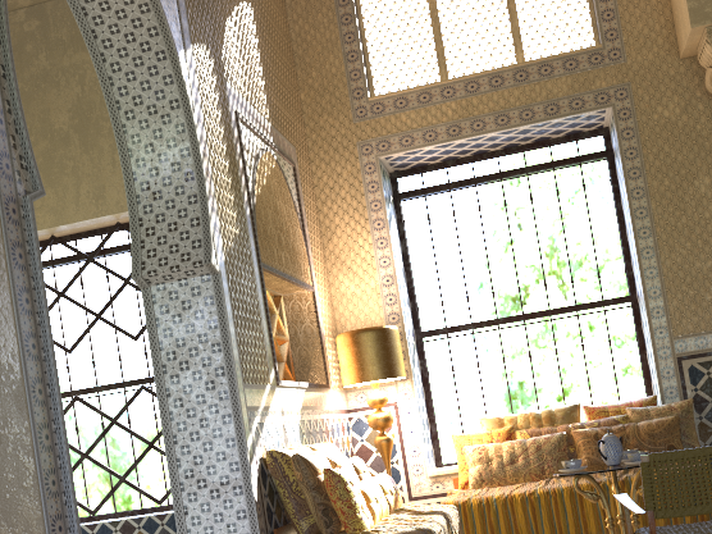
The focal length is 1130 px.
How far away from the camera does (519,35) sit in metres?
14.5

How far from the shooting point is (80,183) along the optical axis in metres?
15.1

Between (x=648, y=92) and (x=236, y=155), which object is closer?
(x=236, y=155)

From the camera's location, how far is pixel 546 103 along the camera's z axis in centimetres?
1410

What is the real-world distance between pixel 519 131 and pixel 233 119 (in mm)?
4626

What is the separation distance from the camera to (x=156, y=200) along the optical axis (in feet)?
31.2

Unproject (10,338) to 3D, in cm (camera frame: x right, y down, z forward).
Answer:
(-171, 35, 550)

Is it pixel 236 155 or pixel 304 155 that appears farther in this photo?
pixel 304 155

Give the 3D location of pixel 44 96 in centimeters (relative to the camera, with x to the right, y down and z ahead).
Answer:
(-418, -228, 1531)

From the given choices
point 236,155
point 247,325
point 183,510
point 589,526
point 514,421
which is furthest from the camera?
point 514,421

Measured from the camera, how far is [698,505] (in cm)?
713

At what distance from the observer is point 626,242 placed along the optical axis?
14677mm

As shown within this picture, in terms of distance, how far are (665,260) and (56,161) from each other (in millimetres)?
7849

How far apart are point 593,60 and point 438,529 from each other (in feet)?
21.5

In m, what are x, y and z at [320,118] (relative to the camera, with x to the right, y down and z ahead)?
(-0.46, -1.84, 14.57)

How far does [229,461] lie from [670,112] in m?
7.40

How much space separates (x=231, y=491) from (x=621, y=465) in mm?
3566

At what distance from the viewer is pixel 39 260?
592 centimetres

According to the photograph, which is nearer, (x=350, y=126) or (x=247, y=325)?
(x=247, y=325)

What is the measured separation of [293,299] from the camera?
12.9m

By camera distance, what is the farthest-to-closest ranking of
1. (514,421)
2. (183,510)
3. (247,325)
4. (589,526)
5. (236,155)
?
(514,421) > (589,526) > (236,155) > (247,325) > (183,510)

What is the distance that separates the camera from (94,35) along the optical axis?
9.29 metres

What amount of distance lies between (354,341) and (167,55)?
15.5ft
